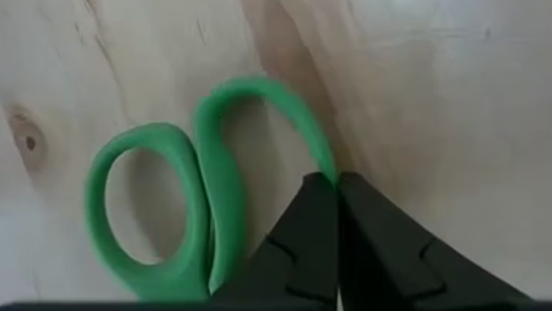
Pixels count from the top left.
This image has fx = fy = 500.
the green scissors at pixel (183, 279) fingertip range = 0.04 metres
